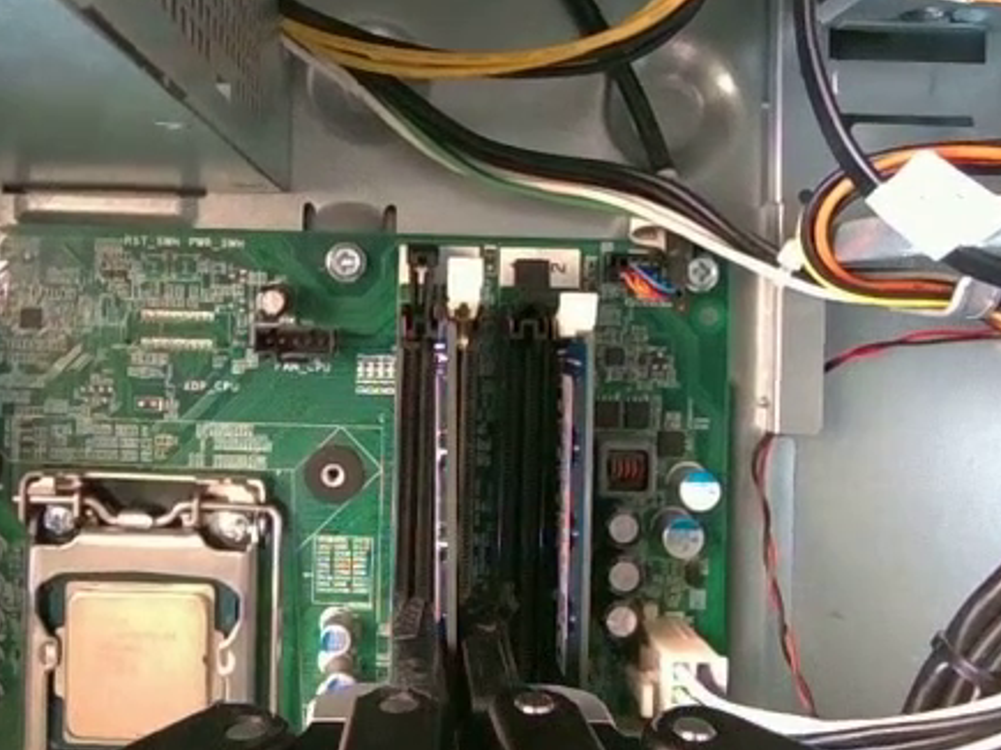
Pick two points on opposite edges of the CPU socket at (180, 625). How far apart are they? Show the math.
Physical size ≈ 5.0 cm
Edge pixels: (27, 630), (278, 623)
Size in the image = √((278 - 27)² + (630 - 623)²) = 251 px
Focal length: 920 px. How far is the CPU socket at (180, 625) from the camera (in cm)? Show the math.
Distance = focal length · physical size / size in the image = 920 · 5.0 / 251 = 18.3 cm
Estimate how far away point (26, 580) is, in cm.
18.4
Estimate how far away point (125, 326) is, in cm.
18.8
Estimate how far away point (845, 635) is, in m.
0.199
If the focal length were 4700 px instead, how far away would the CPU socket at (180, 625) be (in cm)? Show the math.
Distance = focal length · physical size / size in the image = 4700 · 5.0 / 251 = 93.6 cm
